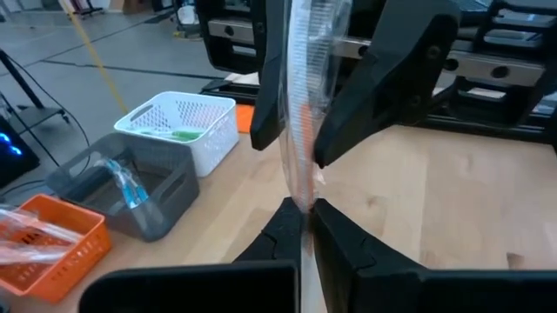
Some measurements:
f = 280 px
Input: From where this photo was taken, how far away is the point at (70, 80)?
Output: 344.0cm
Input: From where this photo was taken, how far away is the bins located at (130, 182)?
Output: 48.8cm
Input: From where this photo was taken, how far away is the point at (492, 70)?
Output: 12.9cm
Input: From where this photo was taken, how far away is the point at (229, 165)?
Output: 52.5cm
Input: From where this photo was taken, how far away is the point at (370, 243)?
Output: 7.0cm
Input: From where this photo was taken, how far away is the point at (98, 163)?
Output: 49.0cm
